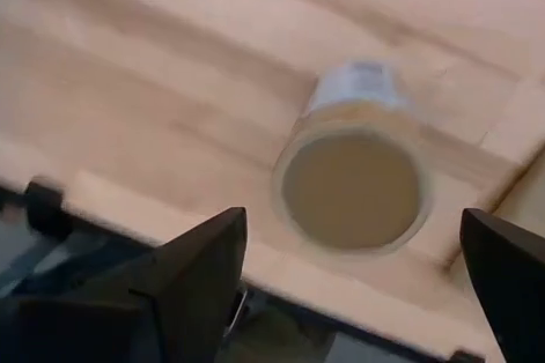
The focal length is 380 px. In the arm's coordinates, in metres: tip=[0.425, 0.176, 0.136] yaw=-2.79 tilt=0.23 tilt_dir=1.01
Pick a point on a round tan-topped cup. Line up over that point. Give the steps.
Round tan-topped cup: at (351, 182)
Spot straight below the gripper: (362, 173)
Error right in the picture ≈ -0.004 m
Error up in the picture ≈ -0.004 m
Picture right, in the arm's axes = (cos(yaw), sin(yaw)) = (cos(-2.79), sin(-2.79)) = (-0.939, -0.344)
Picture up, in the arm's axes = (-sin(yaw), cos(yaw)) = (0.344, -0.939)
Move = error right · picture right + error up · picture up = -0.004 · (-0.939, -0.344) + (-0.004) · (0.344, -0.939) = (0.002, 0.005) m
Goal = tip + move = (0.425, 0.176) + (0.002, 0.005) = (0.427, 0.181) m
Distance to move = √(0.002² + 0.005²) = 0.005 m
Lined up to begin with (within 0.02 m)? 0.005 < 0.02, so yes
